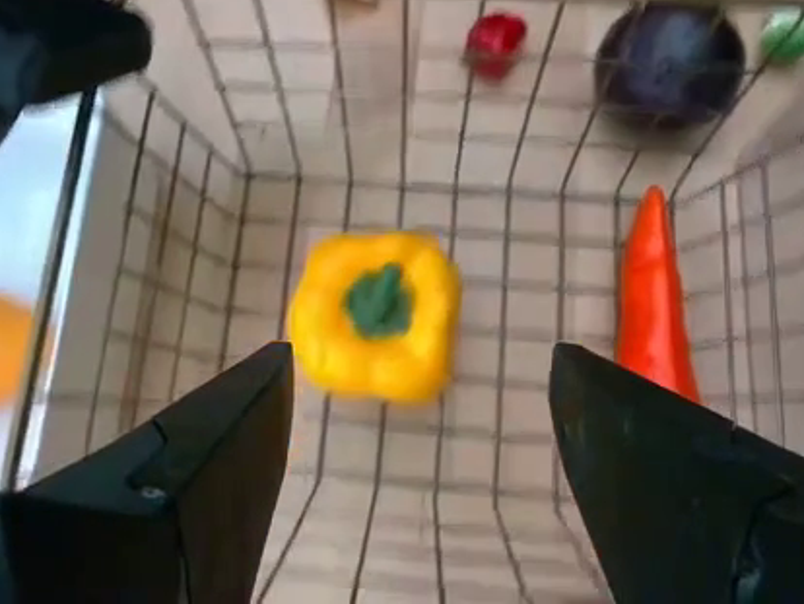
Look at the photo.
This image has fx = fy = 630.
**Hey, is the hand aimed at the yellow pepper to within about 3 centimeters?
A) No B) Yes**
A) No

